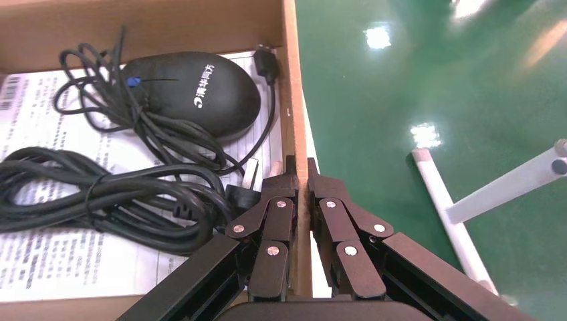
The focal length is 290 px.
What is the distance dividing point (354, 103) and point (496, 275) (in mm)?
728

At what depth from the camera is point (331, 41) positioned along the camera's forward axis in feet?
4.096

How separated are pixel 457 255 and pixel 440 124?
495 millimetres

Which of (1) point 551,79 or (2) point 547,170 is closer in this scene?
(2) point 547,170

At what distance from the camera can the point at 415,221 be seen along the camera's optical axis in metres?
0.940

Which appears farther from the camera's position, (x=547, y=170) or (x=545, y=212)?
(x=545, y=212)

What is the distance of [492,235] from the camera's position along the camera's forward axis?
940 millimetres

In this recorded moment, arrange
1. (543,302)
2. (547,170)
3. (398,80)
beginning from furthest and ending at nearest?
(398,80) > (543,302) > (547,170)

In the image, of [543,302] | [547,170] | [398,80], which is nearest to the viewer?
[547,170]

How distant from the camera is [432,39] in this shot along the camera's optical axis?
4.288 ft

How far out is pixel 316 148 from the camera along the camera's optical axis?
3.373ft

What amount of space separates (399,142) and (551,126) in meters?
0.663

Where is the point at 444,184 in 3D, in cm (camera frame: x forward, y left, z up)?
(100.9, -55.5, -7.4)

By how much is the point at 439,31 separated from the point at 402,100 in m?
0.483

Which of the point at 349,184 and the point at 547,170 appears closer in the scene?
the point at 547,170

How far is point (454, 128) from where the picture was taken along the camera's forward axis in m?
1.111

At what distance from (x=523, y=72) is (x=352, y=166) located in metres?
0.953

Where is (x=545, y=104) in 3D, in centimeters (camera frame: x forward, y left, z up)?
(120.5, -108.5, 24.7)

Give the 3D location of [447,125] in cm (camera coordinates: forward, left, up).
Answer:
(111.4, -62.4, 14.8)

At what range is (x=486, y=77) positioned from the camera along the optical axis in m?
1.241

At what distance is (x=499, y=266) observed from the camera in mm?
898

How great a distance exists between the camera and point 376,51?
1.245 m

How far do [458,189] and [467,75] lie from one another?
546 millimetres
